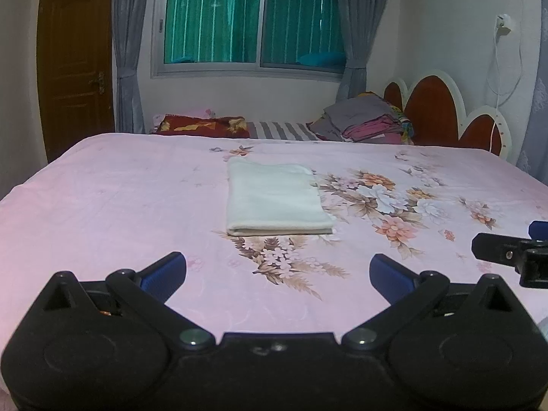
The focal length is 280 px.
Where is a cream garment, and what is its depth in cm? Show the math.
Position in the image: (276, 196)
Edge pixels: (228, 196), (320, 198)
Span in the image = sqrt((320 - 228)^2 + (198 - 196)^2) = 92 px
Real span ≈ 17.1 cm
Depth = focal length * real span / span in the image = 280 * 17.1 / 92 = 52.0 cm
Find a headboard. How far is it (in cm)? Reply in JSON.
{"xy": [434, 109], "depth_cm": 166.6}
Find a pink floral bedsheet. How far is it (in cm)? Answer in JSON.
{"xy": [115, 204], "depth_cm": 48.1}
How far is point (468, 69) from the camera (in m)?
1.374
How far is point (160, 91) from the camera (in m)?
2.053
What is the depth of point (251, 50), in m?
2.119
